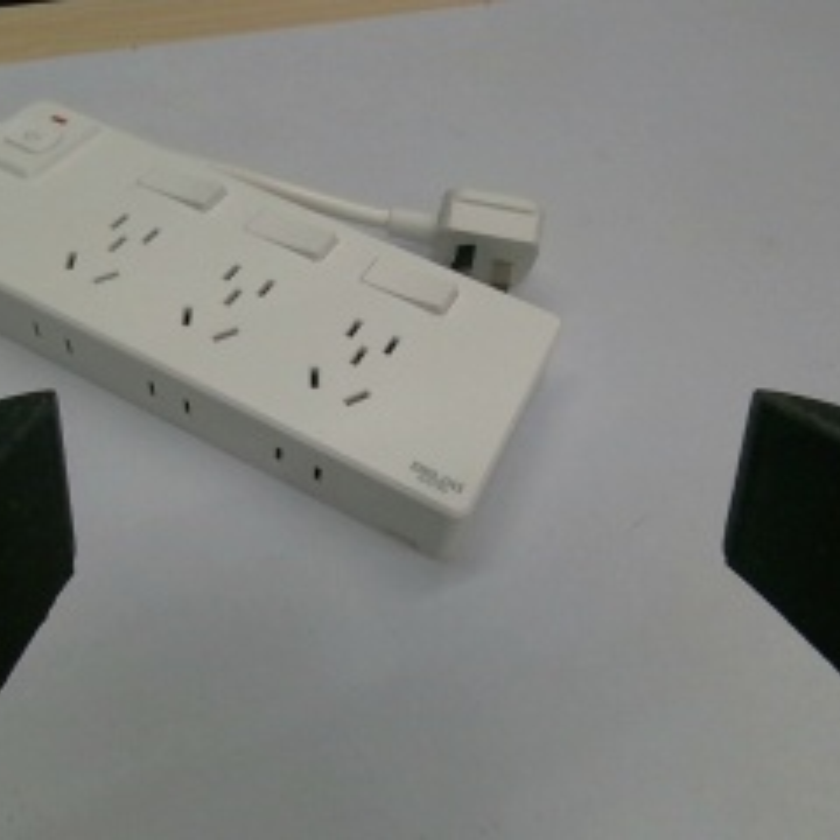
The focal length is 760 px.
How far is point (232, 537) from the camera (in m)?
0.212
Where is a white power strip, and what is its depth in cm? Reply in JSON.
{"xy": [264, 323], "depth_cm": 22.9}
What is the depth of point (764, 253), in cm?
30.9
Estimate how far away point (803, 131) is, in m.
0.370
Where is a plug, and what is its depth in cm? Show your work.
Position in the image: (488, 236)
Edges: (437, 219), (537, 253)
Size in the image = sqrt((537 - 437)^2 + (253 - 219)^2) = 106 px
Real size ≈ 3.6 cm
Distance = focal length * real size / size in the image = 760 * 3.6 / 106 = 25.8 cm
